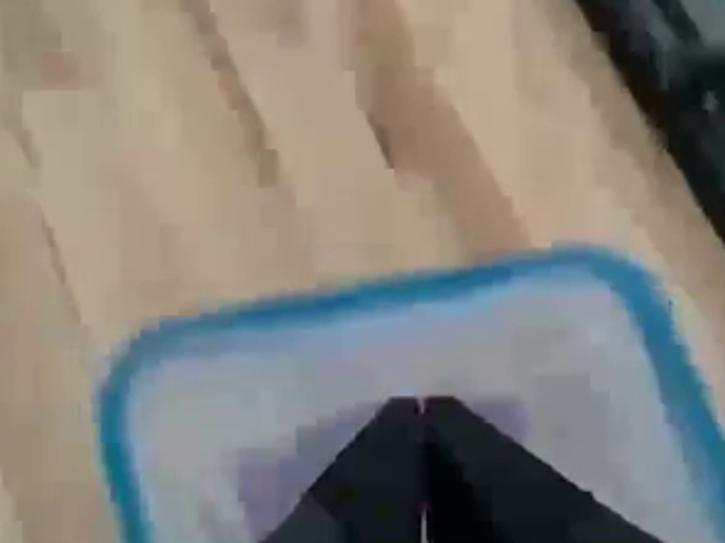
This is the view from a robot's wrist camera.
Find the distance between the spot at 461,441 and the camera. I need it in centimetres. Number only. 8.9
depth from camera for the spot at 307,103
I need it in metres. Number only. 0.347
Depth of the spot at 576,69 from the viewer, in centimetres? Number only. 40.4
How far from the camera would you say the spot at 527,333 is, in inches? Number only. 9.7
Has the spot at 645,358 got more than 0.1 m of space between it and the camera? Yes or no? yes
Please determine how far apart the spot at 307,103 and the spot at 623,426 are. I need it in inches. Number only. 7.5
